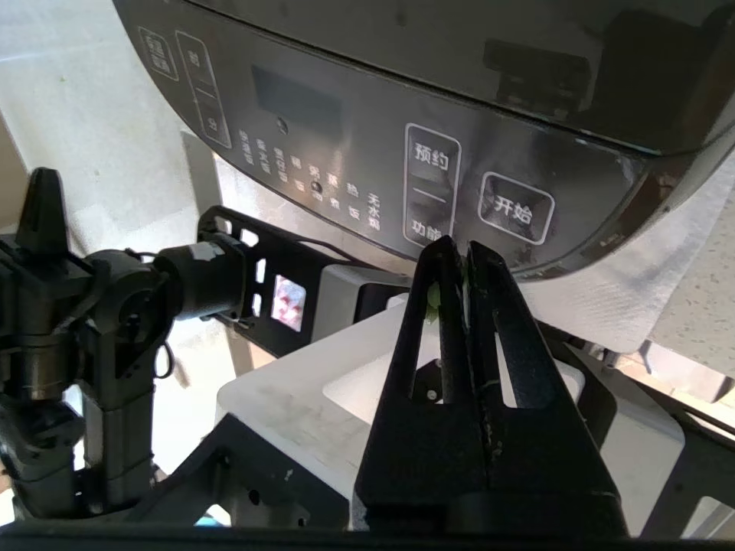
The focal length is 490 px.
Quick check: how far is pixel (410, 48) from the button panel seen at (428, 184) in cm? If something is missing from the image, reply "missing".
~4.0 cm
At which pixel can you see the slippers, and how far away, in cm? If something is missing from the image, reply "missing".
missing
